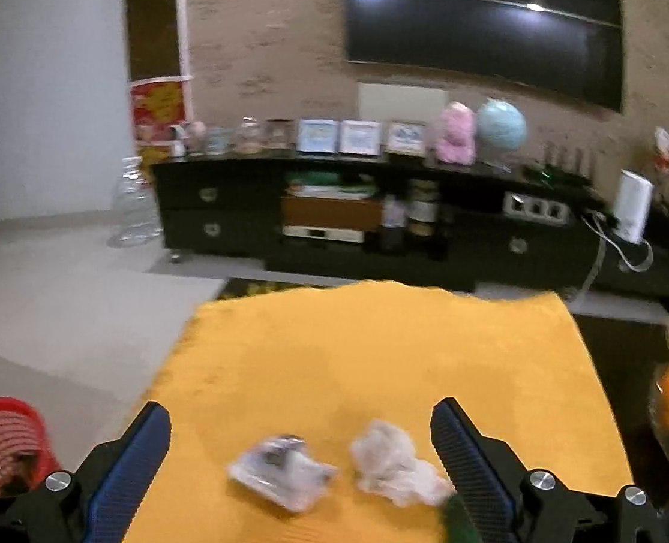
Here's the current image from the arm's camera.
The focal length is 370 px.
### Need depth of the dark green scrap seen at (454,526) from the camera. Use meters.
That's 0.221 m.

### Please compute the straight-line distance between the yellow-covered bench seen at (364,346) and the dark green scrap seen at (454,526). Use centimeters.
About 24.5 cm apart.

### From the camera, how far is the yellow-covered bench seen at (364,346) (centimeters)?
43.7 cm from the camera.

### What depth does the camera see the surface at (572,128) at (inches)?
Close to 52.3 in.

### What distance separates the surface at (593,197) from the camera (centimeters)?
Estimated at 105.2 cm.

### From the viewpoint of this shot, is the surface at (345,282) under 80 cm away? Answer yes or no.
No.

